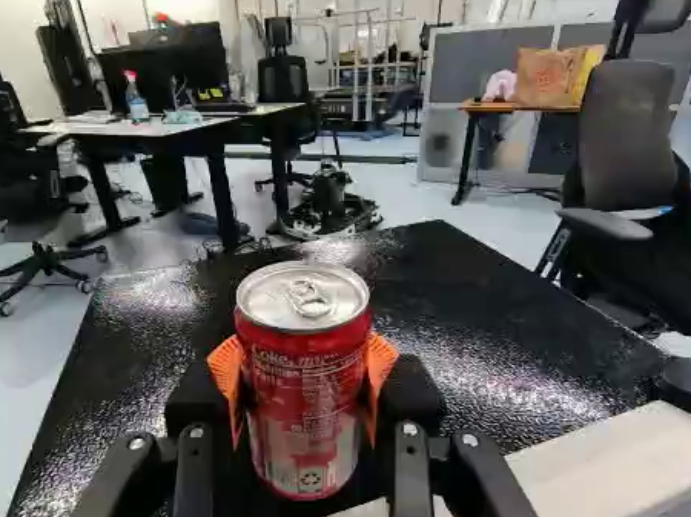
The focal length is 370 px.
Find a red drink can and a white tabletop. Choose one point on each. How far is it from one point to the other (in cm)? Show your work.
Red drink can: pixel (307, 390), depth: about 14.7 cm
White tabletop: pixel (158, 128), depth: about 159.6 cm
Gap in the image plane: about 97.0 cm
Depth gap = 159.6 - 14.7 = 144.9 cm
Distance = sqrt(gap in the image plane^2 + depth gap^2) = sqrt(97.0^2 + 144.9^2) = 174.4 cm
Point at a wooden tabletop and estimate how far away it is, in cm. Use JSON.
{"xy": [490, 106], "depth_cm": 249.6}
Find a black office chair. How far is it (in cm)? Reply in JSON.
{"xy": [628, 144], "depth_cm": 110.4}
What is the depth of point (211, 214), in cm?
298.9
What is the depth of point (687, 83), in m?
2.385
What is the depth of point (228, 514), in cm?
19.6
